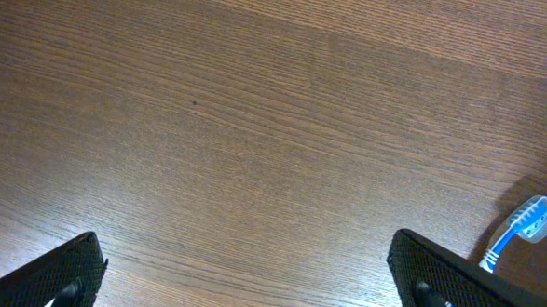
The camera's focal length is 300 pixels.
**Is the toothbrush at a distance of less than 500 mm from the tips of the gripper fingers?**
Yes.

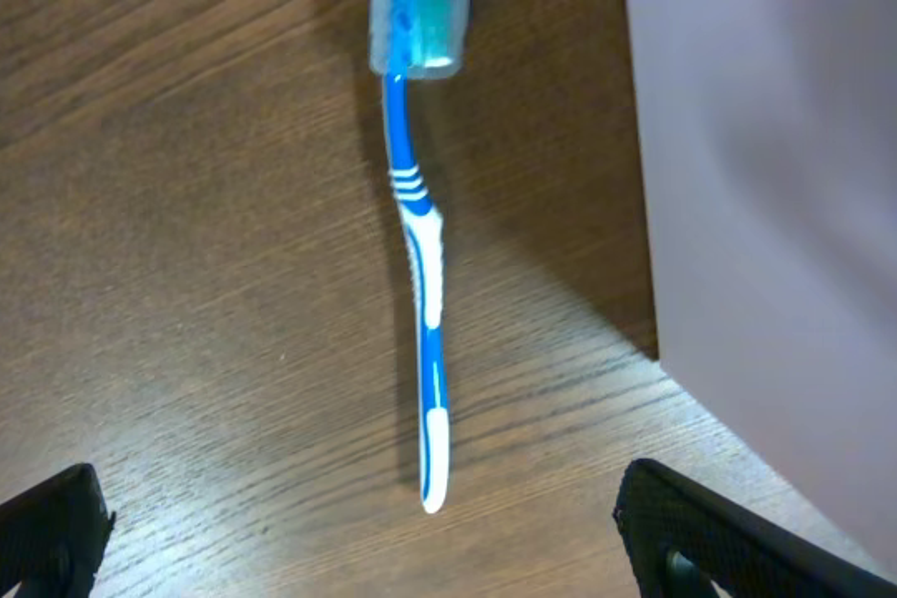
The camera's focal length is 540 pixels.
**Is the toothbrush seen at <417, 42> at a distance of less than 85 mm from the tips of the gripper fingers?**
No.

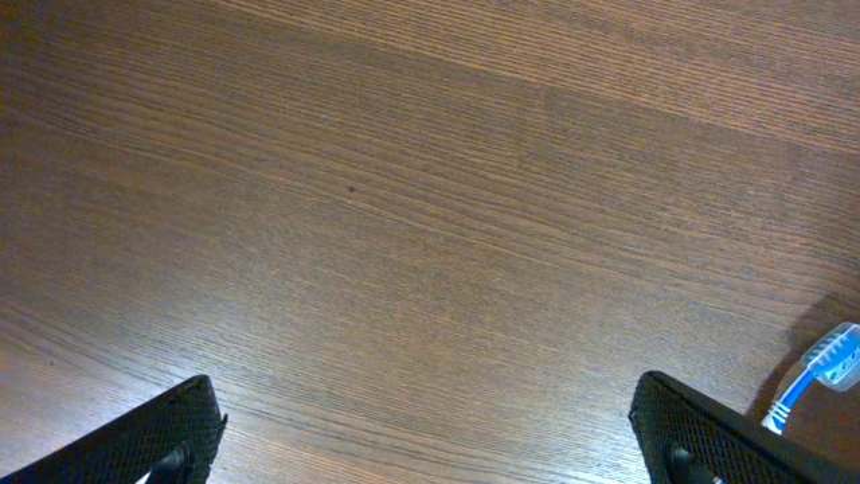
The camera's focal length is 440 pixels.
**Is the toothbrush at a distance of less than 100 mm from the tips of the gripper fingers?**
No.

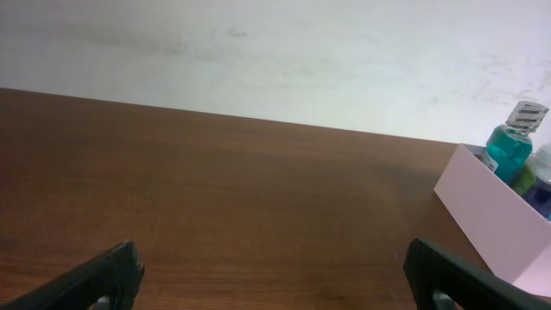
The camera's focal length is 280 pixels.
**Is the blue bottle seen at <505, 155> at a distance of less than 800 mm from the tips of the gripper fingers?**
Yes.

